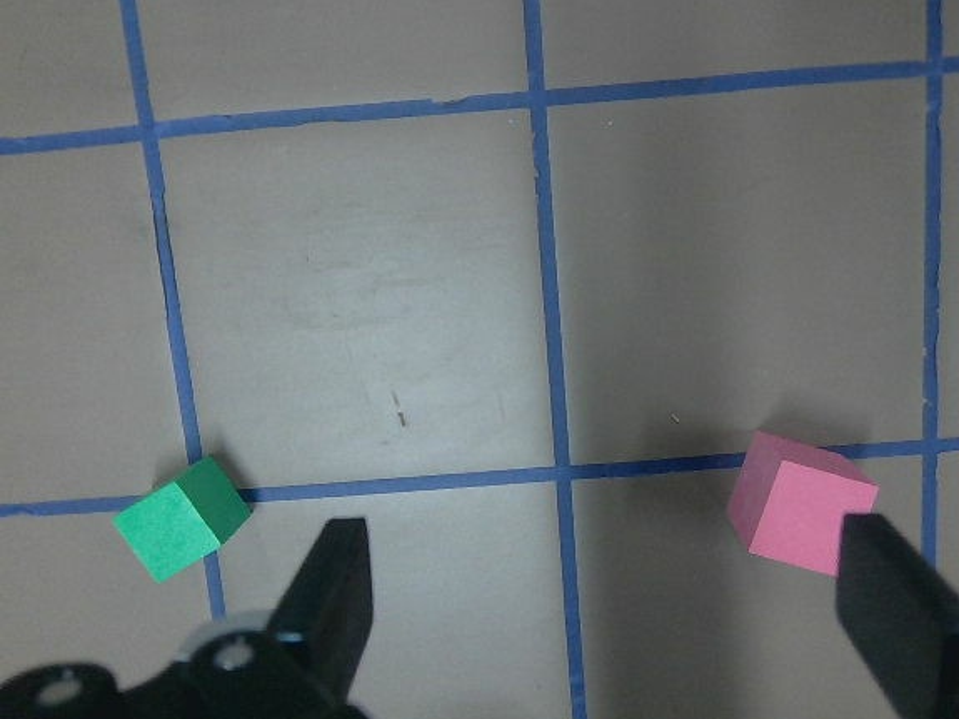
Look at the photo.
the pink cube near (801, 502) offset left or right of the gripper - right: 128 mm
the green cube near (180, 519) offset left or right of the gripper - left: 234 mm
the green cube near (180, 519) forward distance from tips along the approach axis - 275 mm
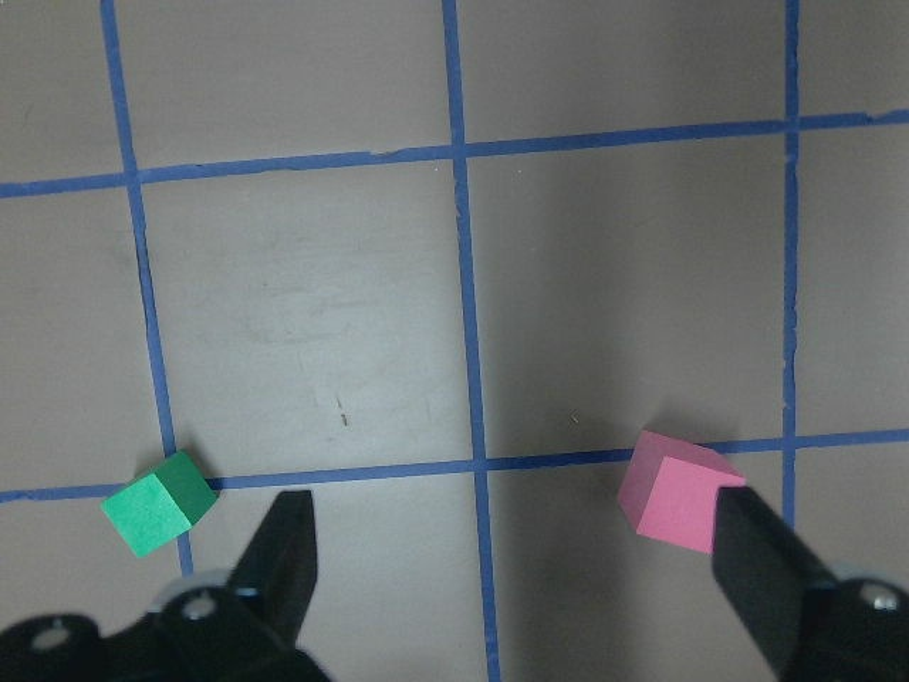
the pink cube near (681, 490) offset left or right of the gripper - right: 128 mm
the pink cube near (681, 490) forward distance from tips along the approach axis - 276 mm
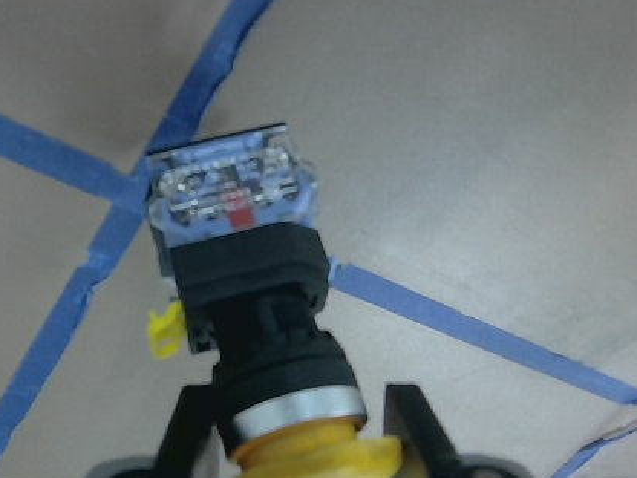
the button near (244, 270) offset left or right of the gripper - left: 12 mm
